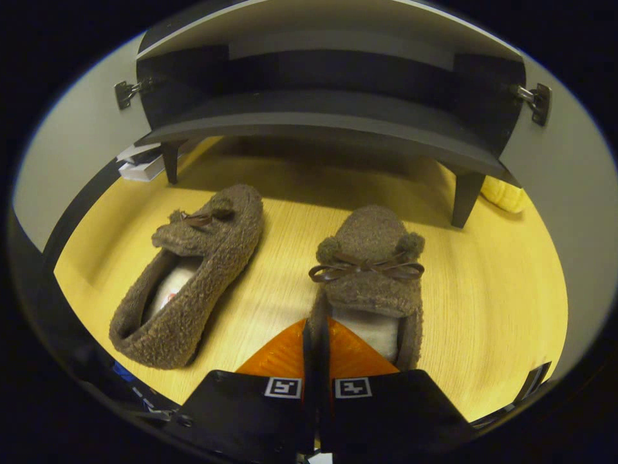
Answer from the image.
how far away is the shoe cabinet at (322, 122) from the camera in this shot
6.3 in.

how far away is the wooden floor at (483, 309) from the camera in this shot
6.0 in.

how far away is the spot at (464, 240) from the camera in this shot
8.4 in.

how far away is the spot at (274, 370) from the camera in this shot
3.1 in.

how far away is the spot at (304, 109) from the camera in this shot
7.4 in.

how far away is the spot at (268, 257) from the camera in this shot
8.0 in.

